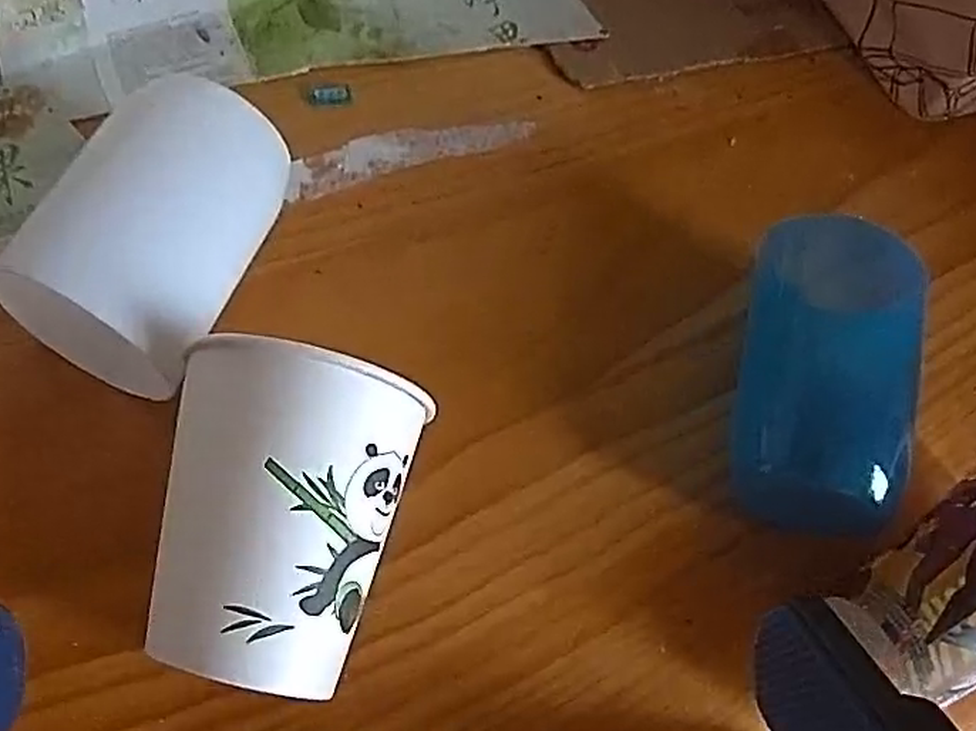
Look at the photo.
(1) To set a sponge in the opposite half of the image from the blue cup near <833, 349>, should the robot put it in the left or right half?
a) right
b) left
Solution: b
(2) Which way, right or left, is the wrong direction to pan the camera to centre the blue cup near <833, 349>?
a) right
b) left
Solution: b
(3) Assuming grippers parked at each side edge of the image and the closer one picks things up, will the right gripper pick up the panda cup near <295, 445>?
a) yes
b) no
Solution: b
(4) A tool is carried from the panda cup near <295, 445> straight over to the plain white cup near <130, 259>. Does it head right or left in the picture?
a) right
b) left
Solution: b
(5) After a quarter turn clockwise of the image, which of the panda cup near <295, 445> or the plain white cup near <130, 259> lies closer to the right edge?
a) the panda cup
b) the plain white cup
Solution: b
